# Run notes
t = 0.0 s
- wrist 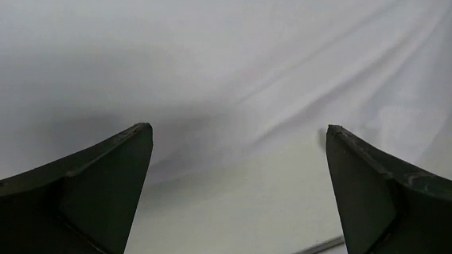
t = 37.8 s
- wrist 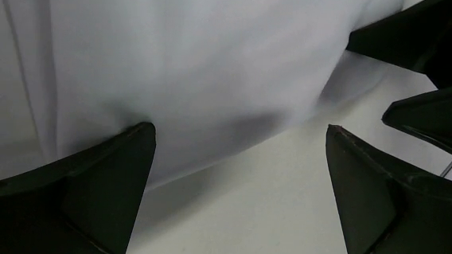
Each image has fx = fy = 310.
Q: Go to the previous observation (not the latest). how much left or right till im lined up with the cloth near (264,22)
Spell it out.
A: right: sixteen millimetres
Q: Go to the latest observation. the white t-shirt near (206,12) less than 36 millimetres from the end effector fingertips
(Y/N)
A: N
